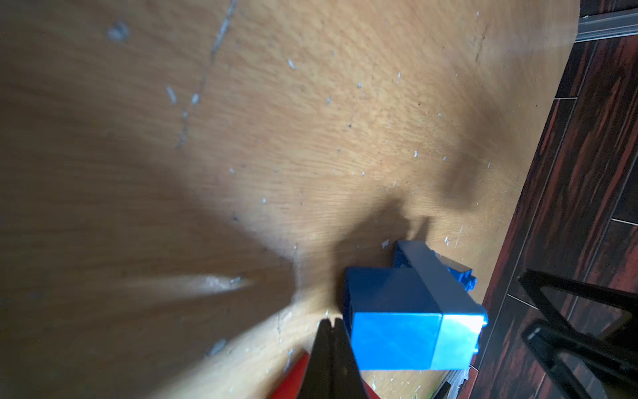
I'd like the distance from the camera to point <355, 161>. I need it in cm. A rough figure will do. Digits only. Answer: 11
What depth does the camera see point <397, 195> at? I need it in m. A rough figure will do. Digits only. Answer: 0.14
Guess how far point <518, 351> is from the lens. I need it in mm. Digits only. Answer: 564
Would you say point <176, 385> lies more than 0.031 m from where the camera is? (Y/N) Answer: Y
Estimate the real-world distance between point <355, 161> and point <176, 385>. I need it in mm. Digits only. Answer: 105
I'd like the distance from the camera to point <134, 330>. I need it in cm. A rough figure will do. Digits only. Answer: 6
